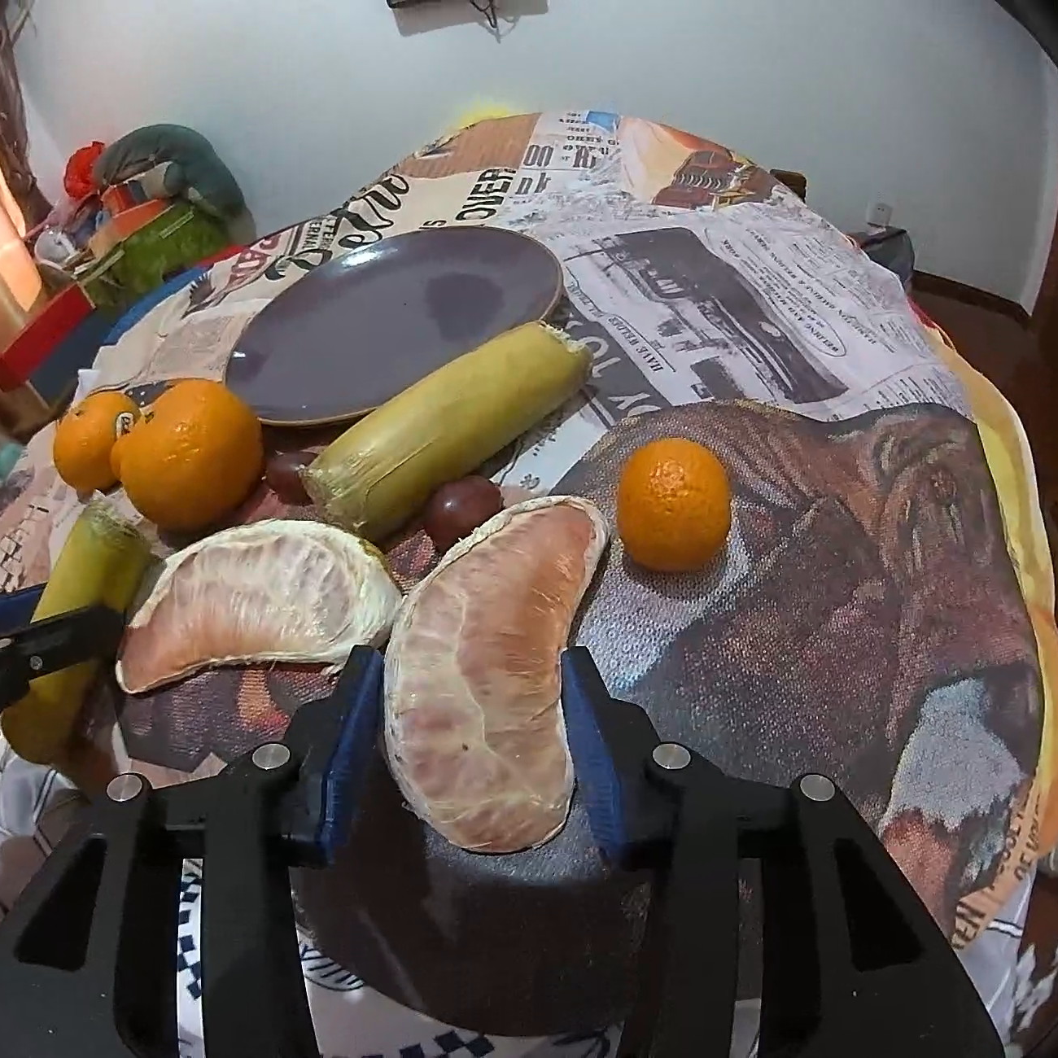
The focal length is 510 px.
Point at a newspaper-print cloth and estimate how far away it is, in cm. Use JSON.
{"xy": [708, 291], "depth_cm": 22.3}
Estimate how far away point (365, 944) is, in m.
0.10
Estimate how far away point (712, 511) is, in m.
0.12
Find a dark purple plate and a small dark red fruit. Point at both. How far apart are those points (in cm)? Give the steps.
Dark purple plate: at (387, 313), depth ≈ 26.4 cm
Small dark red fruit: at (460, 504), depth ≈ 15.4 cm
Offset in the image plane ≈ 12.5 cm
Depth offset = 26.4 - 15.4 = 11.0 cm
Total distance = sqrt(offset in the image plane^2 + depth offset^2) = sqrt(12.5^2 + 11.0^2) = 16.7 cm
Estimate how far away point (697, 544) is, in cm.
12.2
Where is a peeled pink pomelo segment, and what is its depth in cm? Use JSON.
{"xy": [478, 754], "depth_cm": 10.1}
